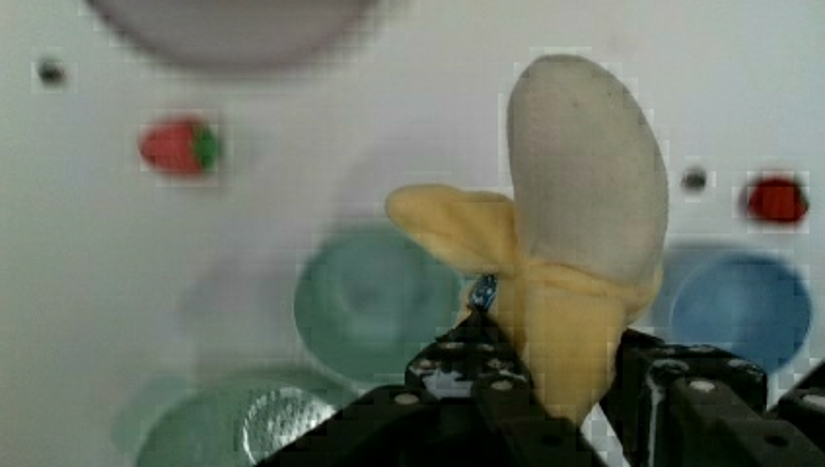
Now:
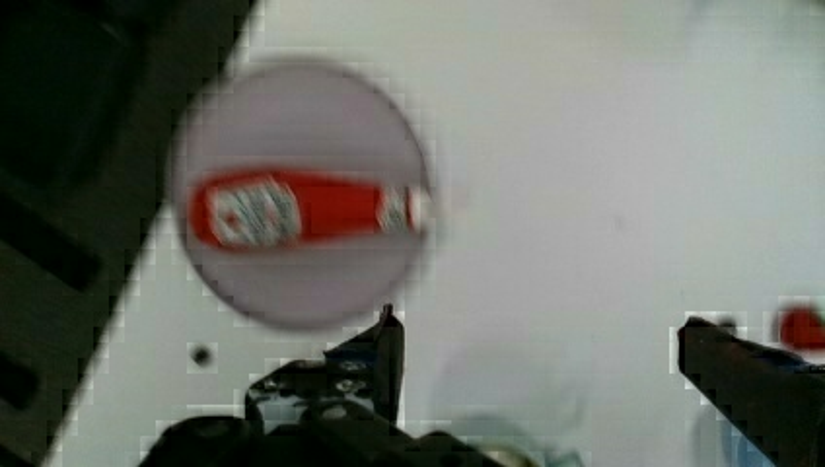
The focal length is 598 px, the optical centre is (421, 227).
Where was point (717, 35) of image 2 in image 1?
out of view
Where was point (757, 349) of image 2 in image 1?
on the gripper
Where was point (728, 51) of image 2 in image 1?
out of view
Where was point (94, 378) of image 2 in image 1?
out of view
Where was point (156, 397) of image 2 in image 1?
out of view
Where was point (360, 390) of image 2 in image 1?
on the gripper
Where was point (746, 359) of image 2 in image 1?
on the gripper
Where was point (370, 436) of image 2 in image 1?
on the gripper
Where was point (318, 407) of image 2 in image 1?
on the gripper
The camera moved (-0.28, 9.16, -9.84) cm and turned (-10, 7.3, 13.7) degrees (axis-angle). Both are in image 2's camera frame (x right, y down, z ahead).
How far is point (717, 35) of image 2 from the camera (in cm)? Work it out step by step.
Same point in image 1: out of view, so can't triangulate
Depth by eye ≈ 56.7 cm
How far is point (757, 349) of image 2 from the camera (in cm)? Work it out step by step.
Same point in image 1: it moves with the camera, so can't triangulate
Depth by eye ≈ 13.8 cm
